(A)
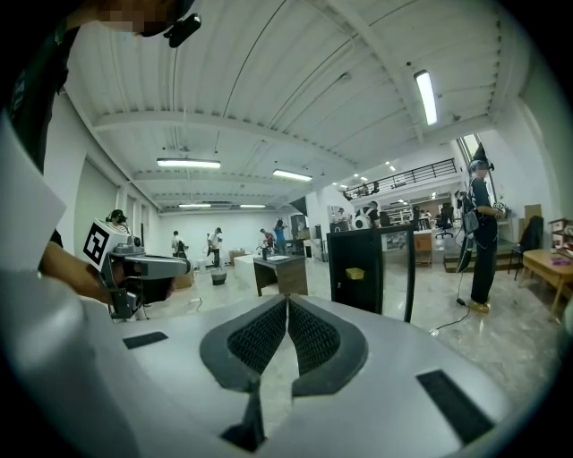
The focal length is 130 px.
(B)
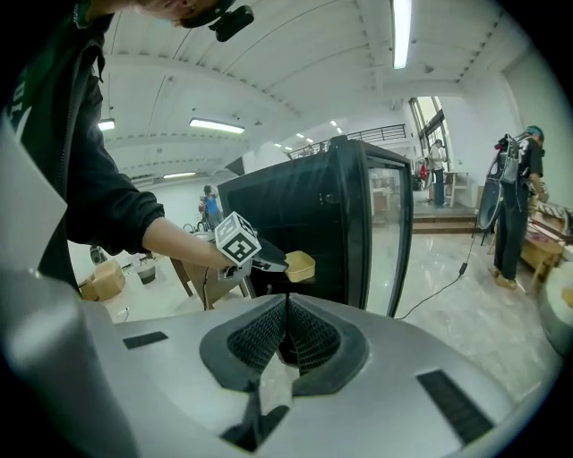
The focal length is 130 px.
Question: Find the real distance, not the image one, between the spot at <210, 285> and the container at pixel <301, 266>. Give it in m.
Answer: I get 0.99m.

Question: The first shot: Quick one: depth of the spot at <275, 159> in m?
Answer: About 3.08m from the camera.

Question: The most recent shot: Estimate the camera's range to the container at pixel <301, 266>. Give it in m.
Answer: Roughly 0.51m from the viewpoint.

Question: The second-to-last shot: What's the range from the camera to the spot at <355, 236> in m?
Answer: I'd estimate 0.98m.

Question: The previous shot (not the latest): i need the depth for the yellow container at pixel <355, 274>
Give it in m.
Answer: Looks like 0.95m.

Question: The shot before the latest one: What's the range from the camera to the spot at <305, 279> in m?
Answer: Depth: 1.85m.

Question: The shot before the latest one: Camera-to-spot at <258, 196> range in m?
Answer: Somewhere near 5.69m.

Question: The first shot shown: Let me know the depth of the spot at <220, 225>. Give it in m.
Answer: Its depth is about 5.73m.

